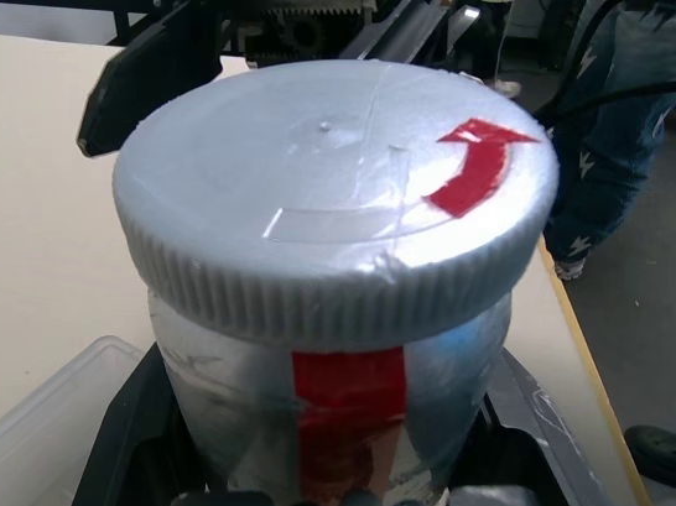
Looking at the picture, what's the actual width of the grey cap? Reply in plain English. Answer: The grey cap is approximately 0.055m in width.
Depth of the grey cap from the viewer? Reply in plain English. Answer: The camera sees the grey cap at a depth of 0.060m.
